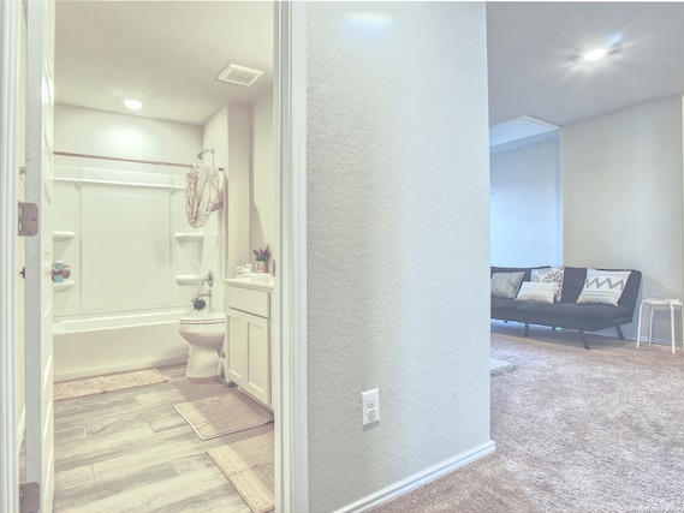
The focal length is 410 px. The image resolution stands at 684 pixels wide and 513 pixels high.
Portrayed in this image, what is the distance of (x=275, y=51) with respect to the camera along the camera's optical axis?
4.26 ft

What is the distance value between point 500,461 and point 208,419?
1.54 m

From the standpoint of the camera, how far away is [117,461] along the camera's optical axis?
183 centimetres

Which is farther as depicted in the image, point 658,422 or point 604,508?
point 658,422

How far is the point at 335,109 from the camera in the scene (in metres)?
1.37

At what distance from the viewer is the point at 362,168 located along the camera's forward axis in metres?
1.43

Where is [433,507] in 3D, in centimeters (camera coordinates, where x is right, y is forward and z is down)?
(32, 142, 88)

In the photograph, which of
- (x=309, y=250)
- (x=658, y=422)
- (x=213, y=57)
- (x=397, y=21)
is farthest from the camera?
(x=213, y=57)

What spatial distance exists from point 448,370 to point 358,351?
48 centimetres

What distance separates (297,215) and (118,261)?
3.29 metres

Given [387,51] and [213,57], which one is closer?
[387,51]

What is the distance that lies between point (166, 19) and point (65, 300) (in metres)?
2.60

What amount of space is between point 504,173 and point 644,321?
2.99 metres

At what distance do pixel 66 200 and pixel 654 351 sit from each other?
5527 mm

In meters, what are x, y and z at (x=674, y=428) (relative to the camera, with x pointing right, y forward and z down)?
(1.69, 2.06, 0.87)

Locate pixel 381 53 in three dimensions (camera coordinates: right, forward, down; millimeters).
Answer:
(145, 1492, -745)

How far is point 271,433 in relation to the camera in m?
2.14

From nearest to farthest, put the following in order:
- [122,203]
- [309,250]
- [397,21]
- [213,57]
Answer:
[309,250], [397,21], [213,57], [122,203]

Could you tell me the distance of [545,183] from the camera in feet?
19.0

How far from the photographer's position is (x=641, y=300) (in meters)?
4.14

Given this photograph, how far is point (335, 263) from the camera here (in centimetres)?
136

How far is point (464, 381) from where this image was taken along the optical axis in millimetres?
1717

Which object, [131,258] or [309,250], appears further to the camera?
[131,258]
